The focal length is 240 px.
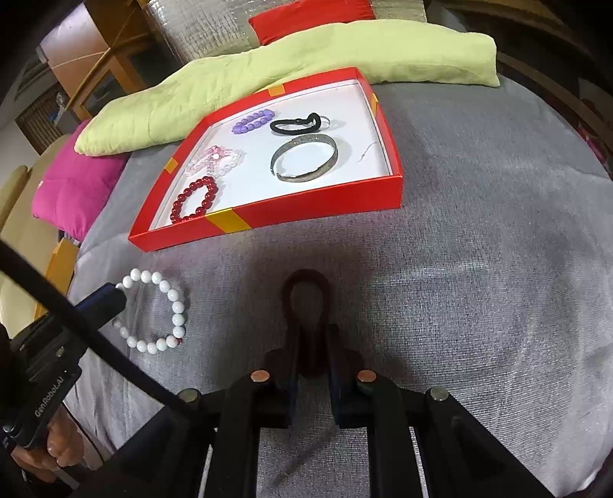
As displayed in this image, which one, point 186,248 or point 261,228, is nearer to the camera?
point 261,228

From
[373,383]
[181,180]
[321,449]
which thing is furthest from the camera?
[181,180]

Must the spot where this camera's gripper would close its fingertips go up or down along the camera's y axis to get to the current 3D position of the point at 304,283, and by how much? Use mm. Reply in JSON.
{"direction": "up", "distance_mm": 28}

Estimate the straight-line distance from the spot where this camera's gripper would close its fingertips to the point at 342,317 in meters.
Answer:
0.019

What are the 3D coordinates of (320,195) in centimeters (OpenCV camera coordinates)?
(0.6, -4.6, 14.1)

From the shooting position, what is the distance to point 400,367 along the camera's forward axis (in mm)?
106

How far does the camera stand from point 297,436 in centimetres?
10.4

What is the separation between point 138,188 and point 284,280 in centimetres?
38.0

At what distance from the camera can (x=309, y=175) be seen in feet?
0.581

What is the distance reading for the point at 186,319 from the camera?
0.522ft

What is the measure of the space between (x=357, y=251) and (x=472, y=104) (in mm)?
285

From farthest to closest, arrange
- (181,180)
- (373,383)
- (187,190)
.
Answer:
(181,180)
(187,190)
(373,383)

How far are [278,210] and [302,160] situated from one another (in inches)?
2.78

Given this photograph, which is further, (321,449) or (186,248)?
(186,248)

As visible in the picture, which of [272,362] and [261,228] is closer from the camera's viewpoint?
[272,362]

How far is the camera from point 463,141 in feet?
0.549

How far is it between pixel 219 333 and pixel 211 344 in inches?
0.40

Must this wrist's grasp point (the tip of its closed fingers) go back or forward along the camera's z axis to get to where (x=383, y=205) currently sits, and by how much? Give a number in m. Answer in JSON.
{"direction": "forward", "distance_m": 0.019}

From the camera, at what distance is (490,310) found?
0.336ft

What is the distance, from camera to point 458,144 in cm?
16.7

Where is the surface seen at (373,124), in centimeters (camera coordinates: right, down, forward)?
(6.3, -14.7, 19.8)

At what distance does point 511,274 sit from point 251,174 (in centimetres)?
22.8

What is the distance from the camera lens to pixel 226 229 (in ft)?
0.586

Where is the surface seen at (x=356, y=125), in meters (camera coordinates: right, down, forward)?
(0.046, -0.147, 0.204)

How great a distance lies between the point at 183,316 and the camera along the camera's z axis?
0.528 feet

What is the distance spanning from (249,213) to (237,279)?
47mm

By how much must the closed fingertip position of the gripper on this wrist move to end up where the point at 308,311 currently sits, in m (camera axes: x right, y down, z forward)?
(-0.003, -0.012, 0.006)
